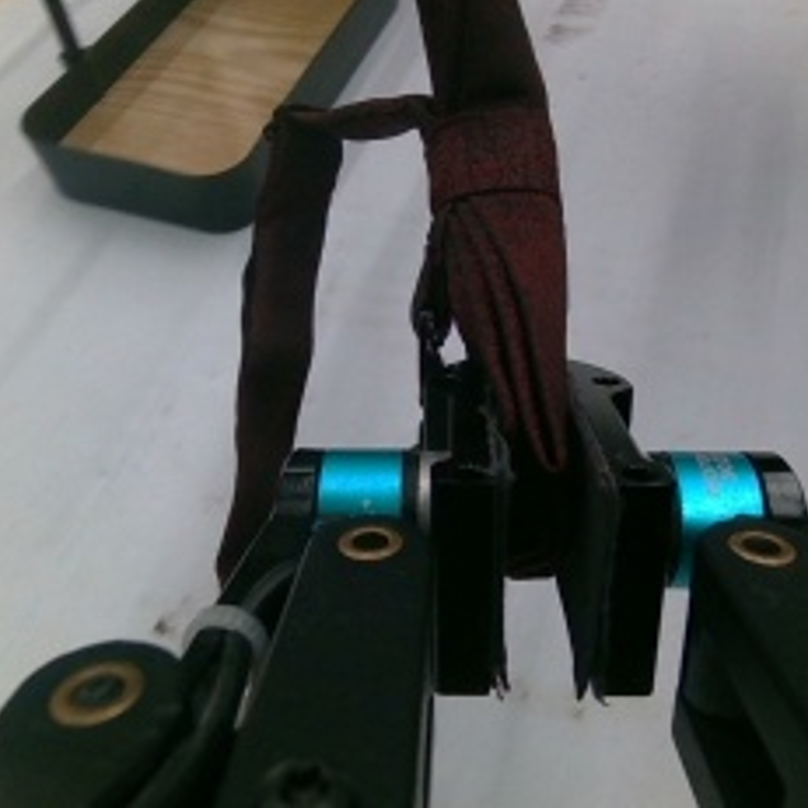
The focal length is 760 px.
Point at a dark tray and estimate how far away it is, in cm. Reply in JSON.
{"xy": [152, 180], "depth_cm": 28.6}
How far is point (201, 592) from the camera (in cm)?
22.2
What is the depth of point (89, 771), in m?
0.049
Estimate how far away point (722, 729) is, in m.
0.072
